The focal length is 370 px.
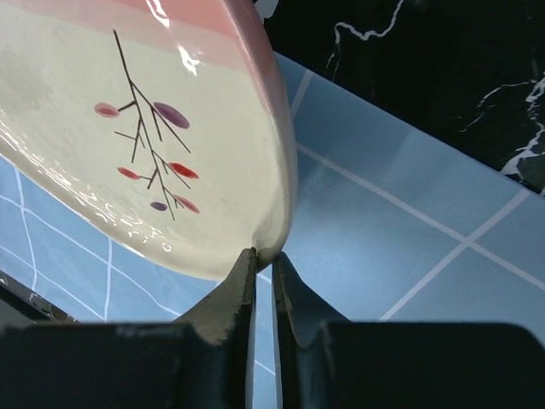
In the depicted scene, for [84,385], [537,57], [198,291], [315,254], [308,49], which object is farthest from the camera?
[198,291]

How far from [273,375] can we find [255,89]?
0.20m

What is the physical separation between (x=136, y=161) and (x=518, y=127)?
14.4 cm

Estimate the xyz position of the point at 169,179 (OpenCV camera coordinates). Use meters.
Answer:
(-0.044, -0.011, 0.159)

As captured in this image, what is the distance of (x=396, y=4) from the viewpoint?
11.3cm

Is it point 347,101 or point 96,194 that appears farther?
point 96,194

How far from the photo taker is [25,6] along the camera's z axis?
13.8 cm

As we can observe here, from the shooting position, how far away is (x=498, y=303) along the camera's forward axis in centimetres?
15.1

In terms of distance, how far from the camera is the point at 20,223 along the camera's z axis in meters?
0.29

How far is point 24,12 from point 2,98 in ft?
0.18

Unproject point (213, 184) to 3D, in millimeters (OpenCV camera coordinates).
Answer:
(-24, -8, 148)

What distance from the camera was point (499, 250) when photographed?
13.9 cm

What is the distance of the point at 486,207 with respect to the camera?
0.13m

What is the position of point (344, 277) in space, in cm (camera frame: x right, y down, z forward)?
(3.4, 3.5, 17.8)

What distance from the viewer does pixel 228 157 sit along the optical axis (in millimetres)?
136

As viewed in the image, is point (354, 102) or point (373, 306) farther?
point (373, 306)

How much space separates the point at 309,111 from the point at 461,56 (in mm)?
53

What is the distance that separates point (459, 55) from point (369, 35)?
2.8 cm

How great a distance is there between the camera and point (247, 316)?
0.09 metres

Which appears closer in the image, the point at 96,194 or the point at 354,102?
the point at 354,102

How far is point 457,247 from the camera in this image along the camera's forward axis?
14.6cm

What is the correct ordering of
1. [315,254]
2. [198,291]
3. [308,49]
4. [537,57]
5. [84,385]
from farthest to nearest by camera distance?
[198,291], [315,254], [308,49], [537,57], [84,385]

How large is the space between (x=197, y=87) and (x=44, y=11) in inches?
2.68
